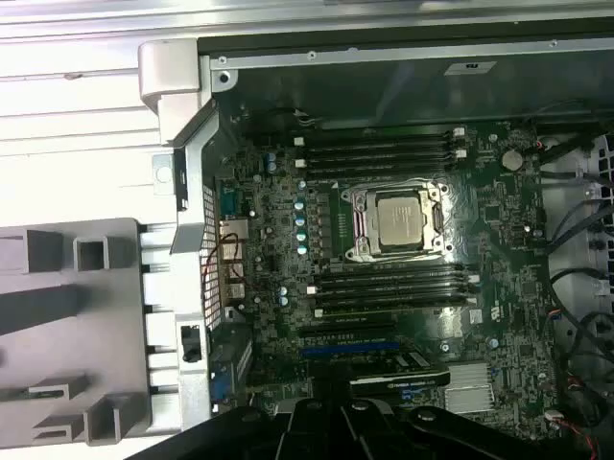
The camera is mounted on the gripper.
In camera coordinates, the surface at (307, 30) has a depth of 38.2 cm.
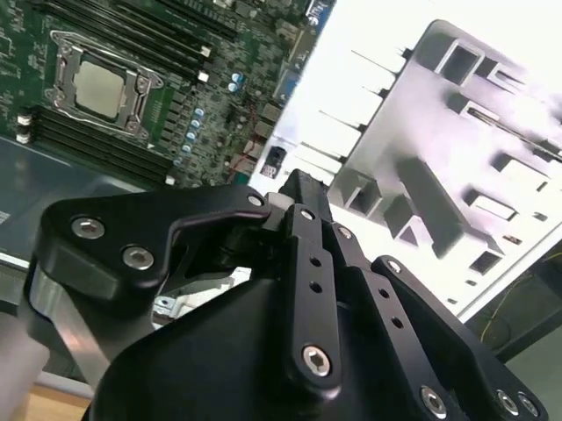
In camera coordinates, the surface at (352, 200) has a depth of 35.4 cm.
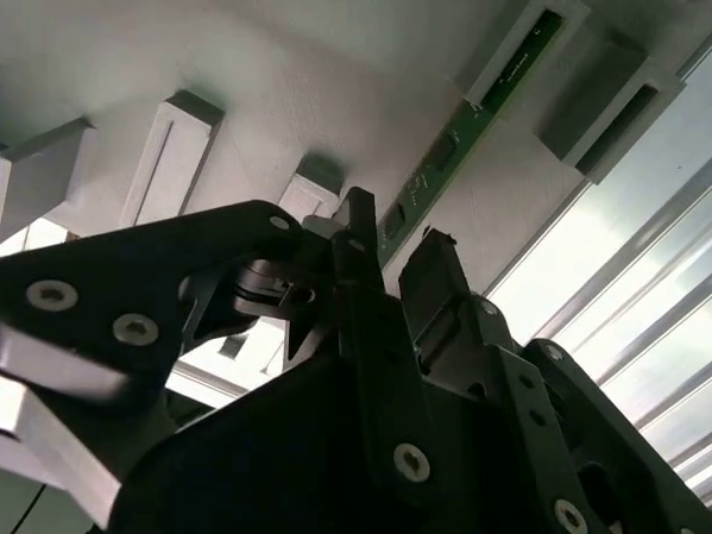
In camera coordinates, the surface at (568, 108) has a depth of 14.9 cm.
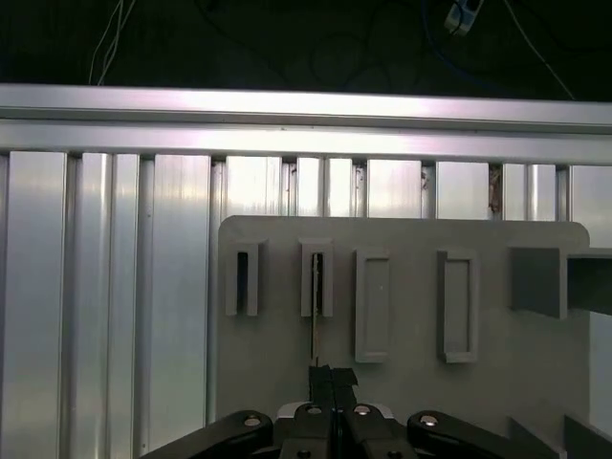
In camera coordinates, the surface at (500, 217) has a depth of 21.8 cm.
